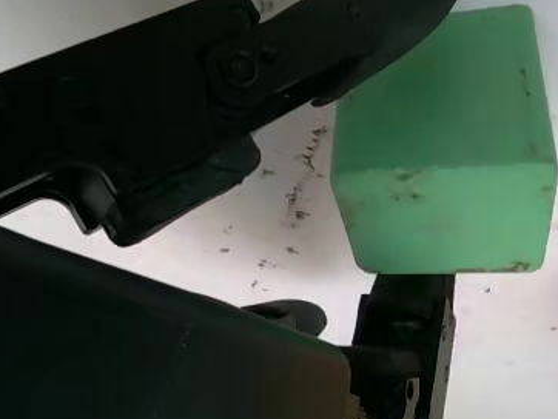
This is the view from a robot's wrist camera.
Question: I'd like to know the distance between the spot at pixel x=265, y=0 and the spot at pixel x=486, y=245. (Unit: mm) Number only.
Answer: 80

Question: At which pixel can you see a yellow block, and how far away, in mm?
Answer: Not in this picture.

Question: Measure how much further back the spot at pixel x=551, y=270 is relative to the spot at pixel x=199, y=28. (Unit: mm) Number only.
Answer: 160

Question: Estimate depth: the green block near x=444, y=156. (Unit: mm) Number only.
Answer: 120

